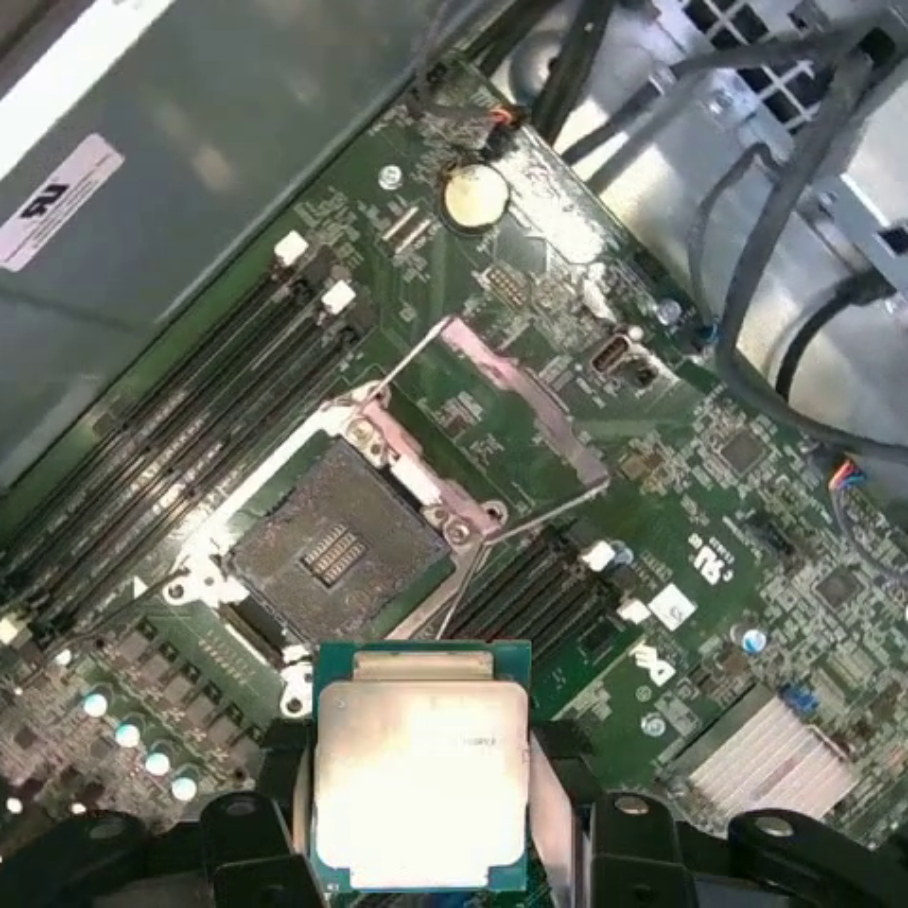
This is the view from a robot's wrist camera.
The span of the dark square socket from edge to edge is 5.8 centimeters.
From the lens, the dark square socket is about 25.0 centimeters away.
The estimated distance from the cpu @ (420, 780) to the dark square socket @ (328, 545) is 11.3 centimeters.
